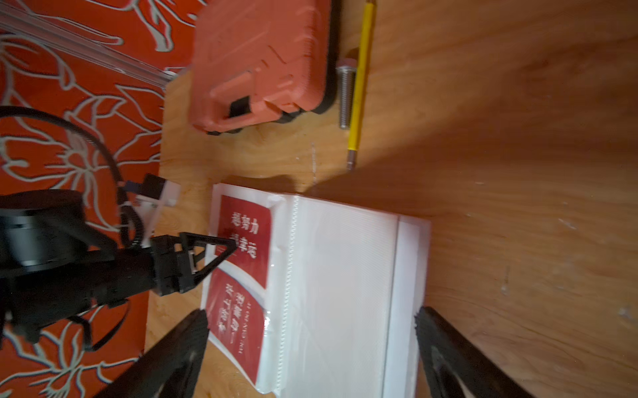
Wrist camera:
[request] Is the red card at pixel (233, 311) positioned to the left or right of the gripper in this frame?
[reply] left
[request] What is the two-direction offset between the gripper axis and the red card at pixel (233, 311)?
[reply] left: 115 mm, down: 192 mm
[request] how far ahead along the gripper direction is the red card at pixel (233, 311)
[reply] about 152 mm
